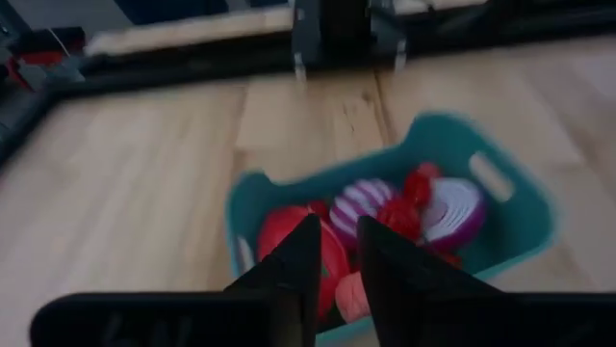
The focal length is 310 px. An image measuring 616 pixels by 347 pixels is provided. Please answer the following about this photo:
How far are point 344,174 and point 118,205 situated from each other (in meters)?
0.201

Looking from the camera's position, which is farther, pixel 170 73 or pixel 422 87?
pixel 170 73

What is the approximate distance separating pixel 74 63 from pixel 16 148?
0.471ft

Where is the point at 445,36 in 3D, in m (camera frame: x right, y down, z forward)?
(0.145, -0.150, 0.332)

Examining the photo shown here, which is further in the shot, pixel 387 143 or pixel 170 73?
pixel 170 73

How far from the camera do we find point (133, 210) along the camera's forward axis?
10.40 inches

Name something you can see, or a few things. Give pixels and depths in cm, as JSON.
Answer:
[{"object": "purple-and-white striped ball", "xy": [359, 201], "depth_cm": 18.0}, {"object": "small teal-green rectangular plastic tub", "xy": [516, 193], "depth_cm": 16.2}]

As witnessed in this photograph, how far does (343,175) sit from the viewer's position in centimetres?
20.7

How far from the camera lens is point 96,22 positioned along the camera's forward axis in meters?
2.700

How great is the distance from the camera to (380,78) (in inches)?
13.10

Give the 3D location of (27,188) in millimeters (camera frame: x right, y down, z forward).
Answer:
(-276, 12, 301)

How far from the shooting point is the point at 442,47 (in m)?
0.339

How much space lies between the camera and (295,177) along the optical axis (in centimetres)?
26.1

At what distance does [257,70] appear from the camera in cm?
36.6

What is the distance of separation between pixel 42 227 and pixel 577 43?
1.799ft

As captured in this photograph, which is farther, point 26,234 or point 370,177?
point 26,234

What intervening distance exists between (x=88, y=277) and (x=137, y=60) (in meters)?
0.299

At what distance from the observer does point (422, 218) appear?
0.543 ft
